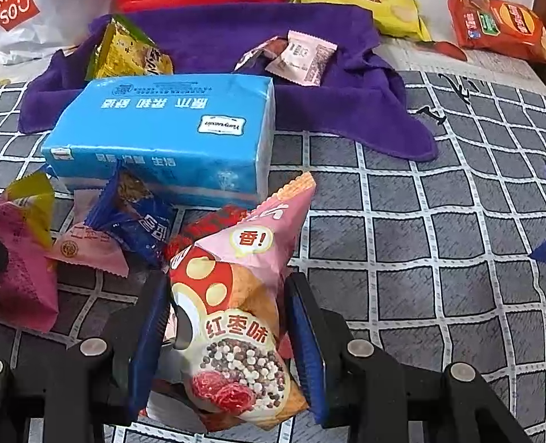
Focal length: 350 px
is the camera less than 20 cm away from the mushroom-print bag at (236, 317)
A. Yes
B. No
A. Yes
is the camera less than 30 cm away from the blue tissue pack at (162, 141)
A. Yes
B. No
A. Yes
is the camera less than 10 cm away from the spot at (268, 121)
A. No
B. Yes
A. No
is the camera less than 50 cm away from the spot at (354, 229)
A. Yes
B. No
A. Yes
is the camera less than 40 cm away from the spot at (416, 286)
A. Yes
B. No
A. Yes
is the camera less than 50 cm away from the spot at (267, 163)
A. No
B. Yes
B. Yes
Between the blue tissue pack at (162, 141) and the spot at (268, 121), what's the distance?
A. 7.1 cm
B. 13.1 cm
A. 7.1 cm
